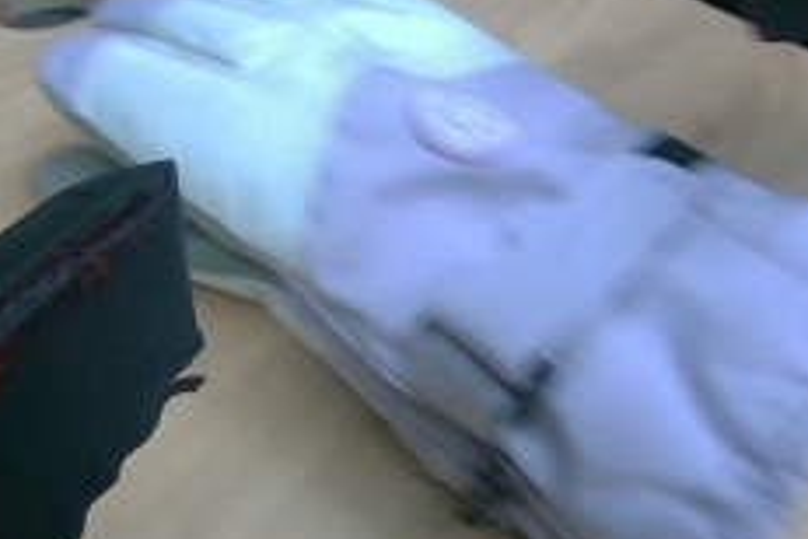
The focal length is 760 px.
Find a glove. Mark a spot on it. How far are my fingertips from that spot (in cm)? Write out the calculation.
Where the fingertips would meet: at (551, 219), depth ≈ 11.4 cm
Glove: at (613, 323), depth ≈ 16.1 cm
Ahead = object depth − fingertip depth = 16.1 − 11.4 = 4.7 cm
Right of the fingertips ≈ 1.7 cm
Down from the fingertips ≈ 2.5 cm
Distance = √(ahead² + right² + down²) = √(4.7² + 1.7² + 2.5²) = 5.6 cm
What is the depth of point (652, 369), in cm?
15.5
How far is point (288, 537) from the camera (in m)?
0.188
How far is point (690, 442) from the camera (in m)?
0.147
